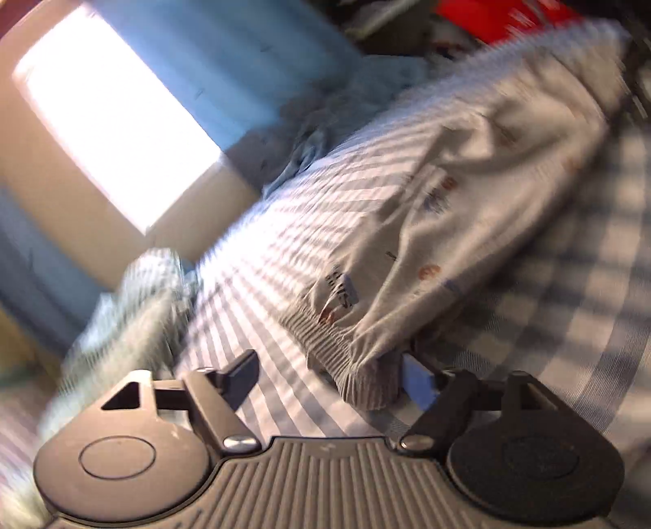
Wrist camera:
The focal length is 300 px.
which farther the point at [309, 381] vs the checked bed @ [578, 309] = The point at [309, 381]
camera depth of the point at [363, 143] = 0.70 m
est. distance the checked bed @ [578, 309] to the point at [363, 143] = 0.69 m
depth reading for the point at [555, 237] = 0.15 m
